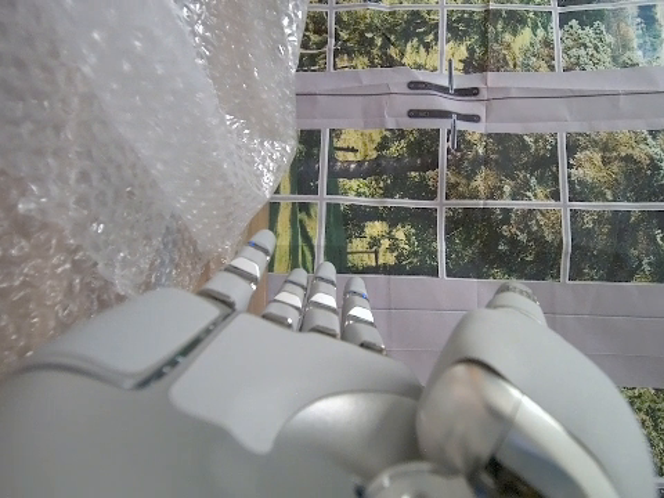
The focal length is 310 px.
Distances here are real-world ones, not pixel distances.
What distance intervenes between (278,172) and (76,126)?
0.139 meters

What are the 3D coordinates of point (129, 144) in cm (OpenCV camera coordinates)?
(-11.4, -5.5, 19.5)

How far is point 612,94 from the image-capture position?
458mm

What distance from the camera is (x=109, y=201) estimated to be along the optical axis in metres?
0.181

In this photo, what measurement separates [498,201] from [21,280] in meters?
0.522

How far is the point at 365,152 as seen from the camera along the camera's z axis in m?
0.516

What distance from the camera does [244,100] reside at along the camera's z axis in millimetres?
250

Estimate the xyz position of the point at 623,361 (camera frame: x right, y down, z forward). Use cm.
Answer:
(45.3, 16.2, 42.0)

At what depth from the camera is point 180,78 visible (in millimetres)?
150

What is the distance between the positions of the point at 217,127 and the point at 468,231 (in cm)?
41.3

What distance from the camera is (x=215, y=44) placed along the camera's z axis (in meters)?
0.234

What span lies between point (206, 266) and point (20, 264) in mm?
152

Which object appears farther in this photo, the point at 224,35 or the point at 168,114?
the point at 224,35

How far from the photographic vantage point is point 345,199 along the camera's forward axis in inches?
20.00

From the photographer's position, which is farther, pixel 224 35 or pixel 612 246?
pixel 612 246

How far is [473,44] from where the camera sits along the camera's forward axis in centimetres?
51.5

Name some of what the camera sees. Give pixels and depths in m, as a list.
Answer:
- wrap (89, 125): 0.171 m

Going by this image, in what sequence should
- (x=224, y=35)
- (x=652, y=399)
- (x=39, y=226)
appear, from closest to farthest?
(x=39, y=226), (x=224, y=35), (x=652, y=399)
